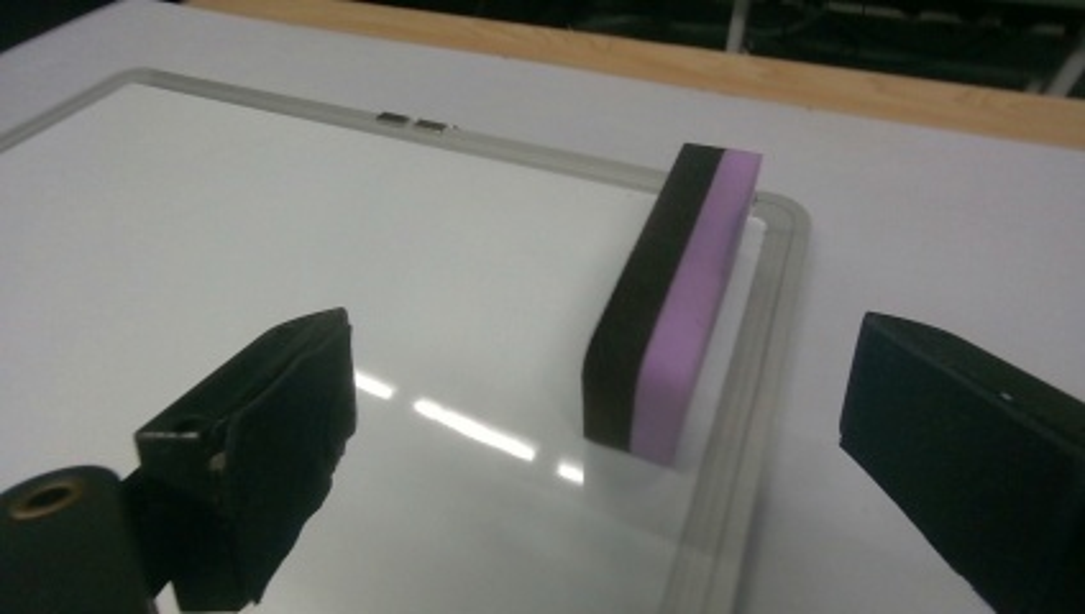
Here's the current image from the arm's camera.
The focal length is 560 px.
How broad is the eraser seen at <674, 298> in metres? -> approximately 0.03 m
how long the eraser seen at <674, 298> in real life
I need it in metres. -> approximately 0.11 m
